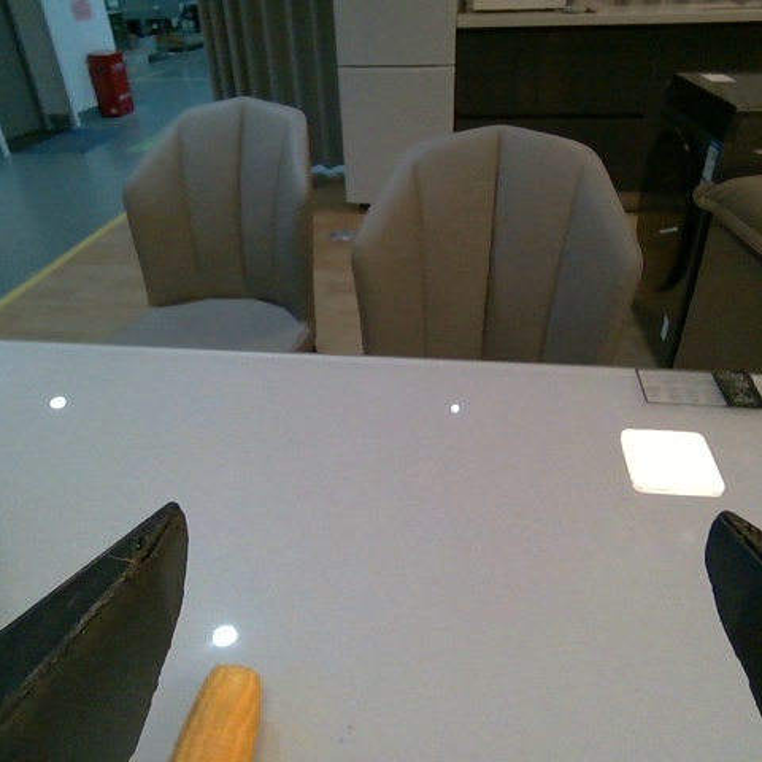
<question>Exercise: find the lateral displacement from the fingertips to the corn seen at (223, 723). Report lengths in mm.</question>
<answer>left by 110 mm</answer>
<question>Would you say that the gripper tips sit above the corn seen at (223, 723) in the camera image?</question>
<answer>yes</answer>
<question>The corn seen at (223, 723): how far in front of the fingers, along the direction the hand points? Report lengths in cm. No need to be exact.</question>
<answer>15 cm</answer>
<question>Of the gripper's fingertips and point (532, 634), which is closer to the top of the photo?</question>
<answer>the gripper's fingertips</answer>
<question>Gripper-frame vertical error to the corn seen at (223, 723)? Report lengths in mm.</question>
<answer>down by 288 mm</answer>
